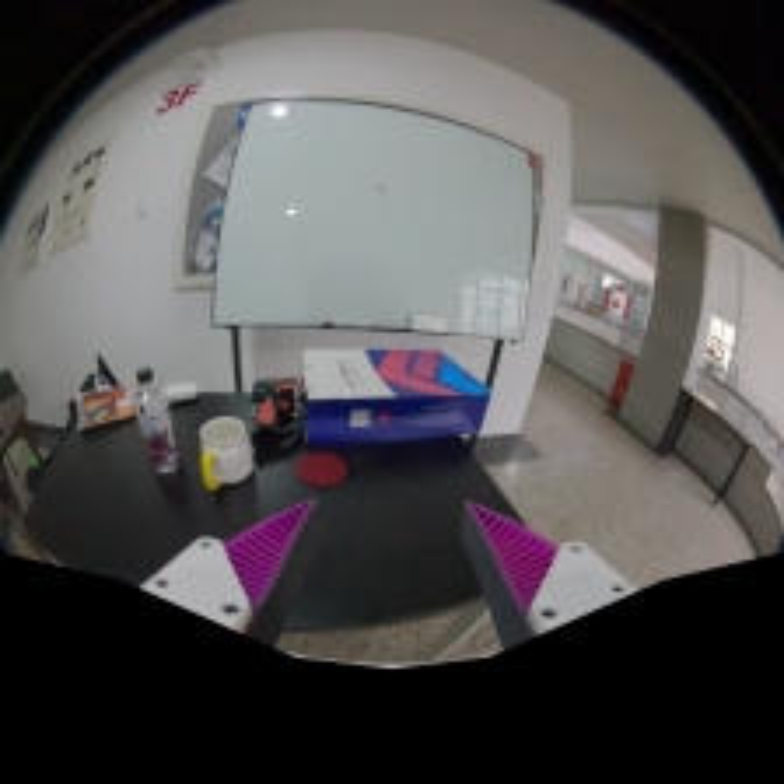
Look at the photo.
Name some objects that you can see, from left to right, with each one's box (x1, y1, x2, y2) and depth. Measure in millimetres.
1. clear plastic bottle: [133, 368, 178, 472]; 371 mm
2. white mug: [200, 416, 256, 490]; 417 mm
3. whiteboard: [214, 98, 539, 340]; 886 mm
4. black and red device: [252, 382, 304, 444]; 638 mm
5. red round coaster: [298, 452, 346, 486]; 532 mm
6. blue cardboard box: [304, 350, 490, 444]; 588 mm

